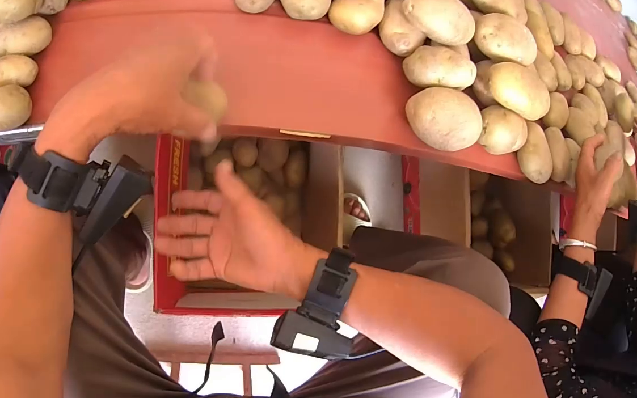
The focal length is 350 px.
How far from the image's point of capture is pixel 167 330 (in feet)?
2.105

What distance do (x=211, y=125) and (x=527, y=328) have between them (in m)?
0.416

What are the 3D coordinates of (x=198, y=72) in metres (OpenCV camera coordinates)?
(-0.097, -0.113, 0.277)

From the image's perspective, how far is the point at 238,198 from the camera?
30.3 centimetres

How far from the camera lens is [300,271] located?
0.297 meters

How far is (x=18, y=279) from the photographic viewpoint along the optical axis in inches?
6.39

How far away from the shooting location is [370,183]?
799 mm

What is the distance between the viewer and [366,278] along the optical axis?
29.3cm

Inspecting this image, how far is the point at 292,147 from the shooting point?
0.682 metres

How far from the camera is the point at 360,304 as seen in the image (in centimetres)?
28.7

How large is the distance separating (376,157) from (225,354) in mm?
548

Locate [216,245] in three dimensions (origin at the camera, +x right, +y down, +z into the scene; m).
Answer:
(-0.101, 0.045, 0.333)

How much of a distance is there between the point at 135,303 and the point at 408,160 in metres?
0.693

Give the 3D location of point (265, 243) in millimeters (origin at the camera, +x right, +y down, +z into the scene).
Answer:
(-46, 38, 297)

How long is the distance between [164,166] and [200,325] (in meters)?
0.374

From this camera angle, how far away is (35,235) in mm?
172

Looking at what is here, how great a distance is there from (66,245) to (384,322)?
0.855 feet
